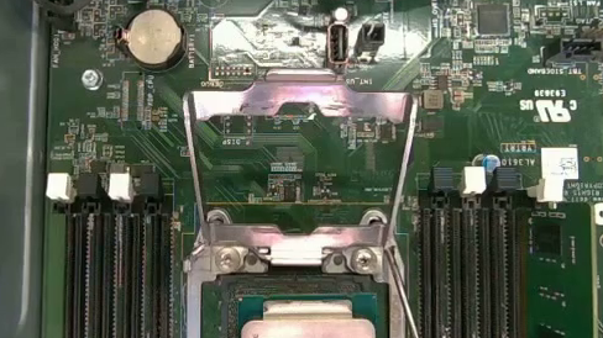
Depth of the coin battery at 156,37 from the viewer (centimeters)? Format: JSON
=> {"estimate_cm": 17.3}
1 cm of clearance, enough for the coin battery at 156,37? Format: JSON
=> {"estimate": false}
